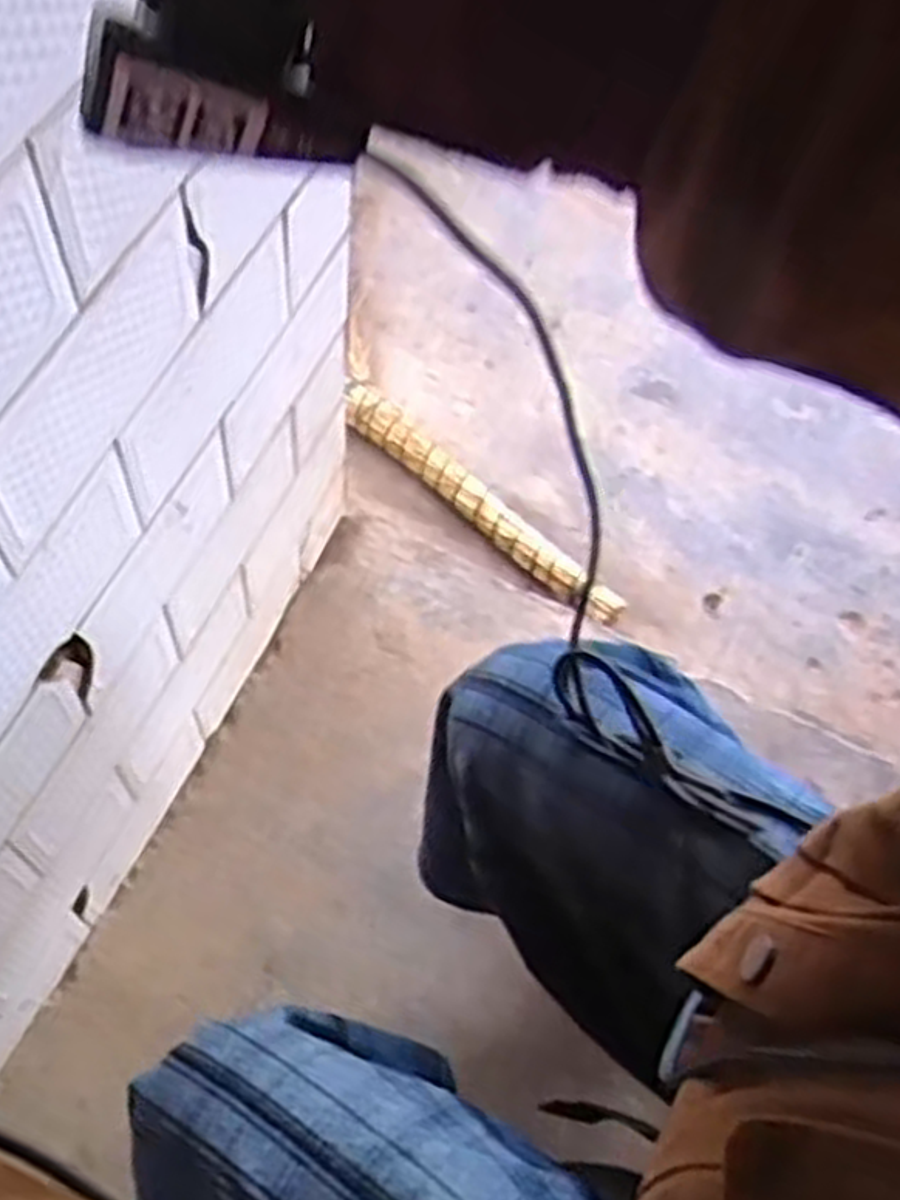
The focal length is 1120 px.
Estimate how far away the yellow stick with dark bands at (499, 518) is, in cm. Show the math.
Edge pixels: (346, 395), (612, 623)
True size ≈ 37.9 cm
Apparent size = √((612 − 346)² + (623 − 395)²) = 350 px
Depth = focal length × true size ÷ apparent size = 1120 × 37.9 ÷ 350 = 121.3 cm
